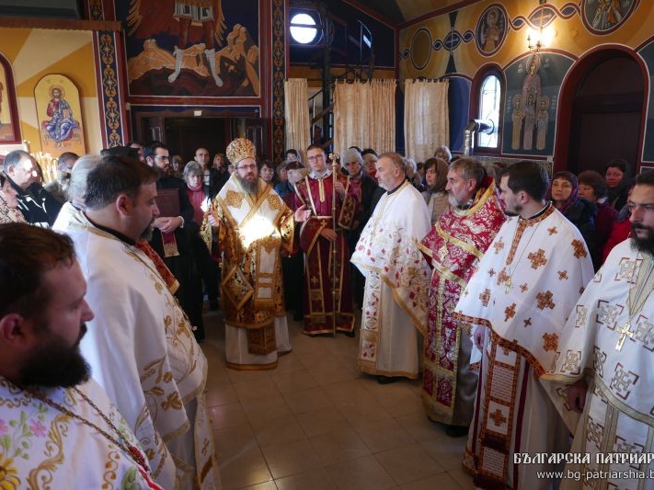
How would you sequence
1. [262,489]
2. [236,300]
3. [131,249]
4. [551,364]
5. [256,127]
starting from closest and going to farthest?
1. [131,249]
2. [551,364]
3. [262,489]
4. [236,300]
5. [256,127]

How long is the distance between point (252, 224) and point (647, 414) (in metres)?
3.31

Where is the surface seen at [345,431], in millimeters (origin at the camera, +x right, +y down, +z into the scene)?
(136, 1388, 3618)

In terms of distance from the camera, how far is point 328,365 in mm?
4742

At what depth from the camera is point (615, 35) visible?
7978 mm

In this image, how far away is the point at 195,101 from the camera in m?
10.4

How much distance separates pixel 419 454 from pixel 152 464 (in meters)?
2.11

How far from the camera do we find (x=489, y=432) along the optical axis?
289 cm

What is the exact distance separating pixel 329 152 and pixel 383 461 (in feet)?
34.0

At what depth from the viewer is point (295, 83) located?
1099cm

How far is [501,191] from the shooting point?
280cm

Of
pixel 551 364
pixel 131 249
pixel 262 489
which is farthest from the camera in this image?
pixel 262 489

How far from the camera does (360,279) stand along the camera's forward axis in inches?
250

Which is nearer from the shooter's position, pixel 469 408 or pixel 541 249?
pixel 541 249

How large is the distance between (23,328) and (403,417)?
3269 millimetres

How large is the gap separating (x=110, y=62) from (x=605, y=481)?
32.4 feet

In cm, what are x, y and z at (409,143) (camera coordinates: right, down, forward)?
(216, -265, 1273)

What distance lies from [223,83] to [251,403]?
8150mm

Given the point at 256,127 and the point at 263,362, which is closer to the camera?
the point at 263,362

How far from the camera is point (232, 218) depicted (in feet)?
14.6

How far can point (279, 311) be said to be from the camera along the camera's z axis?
475cm

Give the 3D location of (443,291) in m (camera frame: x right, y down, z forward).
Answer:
(0.85, 0.34, 3.55)

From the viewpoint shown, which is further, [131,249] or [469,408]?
[469,408]
